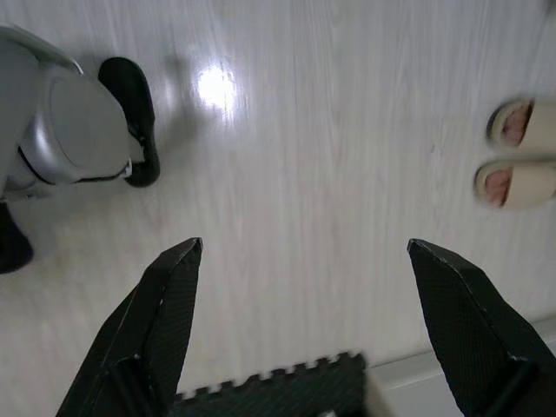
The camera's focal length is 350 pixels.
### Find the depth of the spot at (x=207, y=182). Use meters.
Roughly 0.594 meters from the viewpoint.

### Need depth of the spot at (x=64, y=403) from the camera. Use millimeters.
Roughly 64 millimeters from the viewpoint.

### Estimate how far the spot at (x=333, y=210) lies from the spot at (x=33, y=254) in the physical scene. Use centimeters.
Roughly 51.2 centimeters.

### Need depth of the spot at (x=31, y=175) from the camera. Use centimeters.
That's 22.2 centimeters.

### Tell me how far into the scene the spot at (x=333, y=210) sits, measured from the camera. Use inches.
Around 26.0 inches.

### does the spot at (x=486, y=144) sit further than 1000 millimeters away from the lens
no

